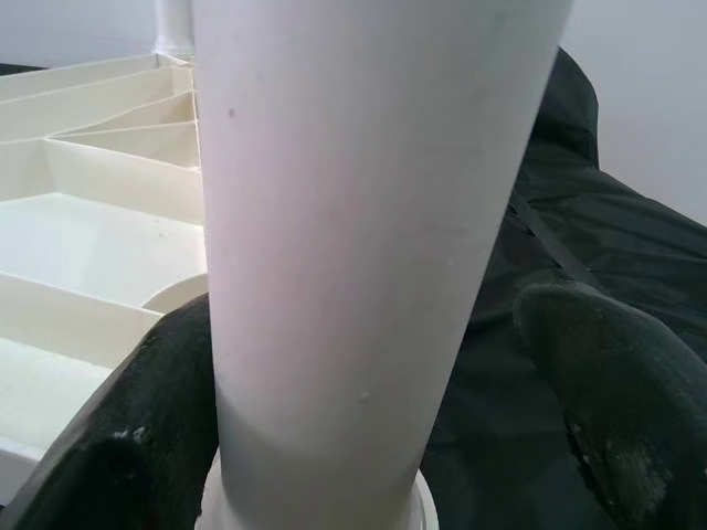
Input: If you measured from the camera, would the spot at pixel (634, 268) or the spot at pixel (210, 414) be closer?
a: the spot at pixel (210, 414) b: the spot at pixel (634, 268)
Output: a
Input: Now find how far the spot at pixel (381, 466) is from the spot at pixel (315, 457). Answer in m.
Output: 0.011 m
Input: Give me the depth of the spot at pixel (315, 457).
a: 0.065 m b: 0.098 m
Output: a
